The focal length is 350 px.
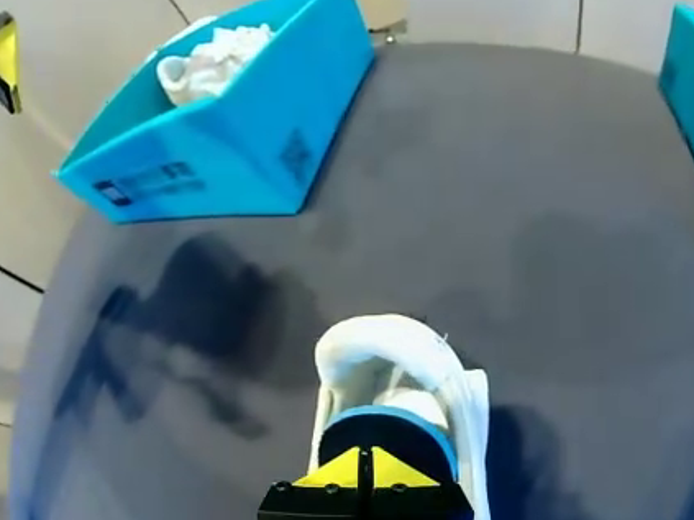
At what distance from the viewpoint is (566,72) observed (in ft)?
1.07

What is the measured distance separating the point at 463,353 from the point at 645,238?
18.7 centimetres

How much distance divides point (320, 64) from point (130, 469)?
1.476 feet

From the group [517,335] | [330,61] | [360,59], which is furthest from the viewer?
[360,59]

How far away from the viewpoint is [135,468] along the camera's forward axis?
248 millimetres

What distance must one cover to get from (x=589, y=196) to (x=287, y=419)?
30.4cm

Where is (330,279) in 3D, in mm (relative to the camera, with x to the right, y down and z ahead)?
(-13, 16, 275)

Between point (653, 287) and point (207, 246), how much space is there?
1.351ft

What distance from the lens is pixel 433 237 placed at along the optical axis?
0.867 ft

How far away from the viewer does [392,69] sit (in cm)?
41.0

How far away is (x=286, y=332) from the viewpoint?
10.41 inches

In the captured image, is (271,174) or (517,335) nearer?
(517,335)

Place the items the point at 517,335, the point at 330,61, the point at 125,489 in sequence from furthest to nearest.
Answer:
the point at 330,61
the point at 125,489
the point at 517,335

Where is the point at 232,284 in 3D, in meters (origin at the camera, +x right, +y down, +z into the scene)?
(-0.106, 0.020, 0.308)

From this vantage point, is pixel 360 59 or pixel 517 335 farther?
pixel 360 59

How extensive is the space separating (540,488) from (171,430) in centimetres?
30.1

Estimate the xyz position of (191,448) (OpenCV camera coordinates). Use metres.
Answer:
(-0.137, 0.153, 0.241)

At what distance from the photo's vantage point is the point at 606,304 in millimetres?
194

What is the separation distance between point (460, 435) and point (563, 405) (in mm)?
115

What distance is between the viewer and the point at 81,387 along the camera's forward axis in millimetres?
330

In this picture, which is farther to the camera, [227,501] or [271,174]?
[271,174]

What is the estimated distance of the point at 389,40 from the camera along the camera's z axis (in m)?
0.46

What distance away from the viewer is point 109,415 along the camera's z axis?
29.0 centimetres
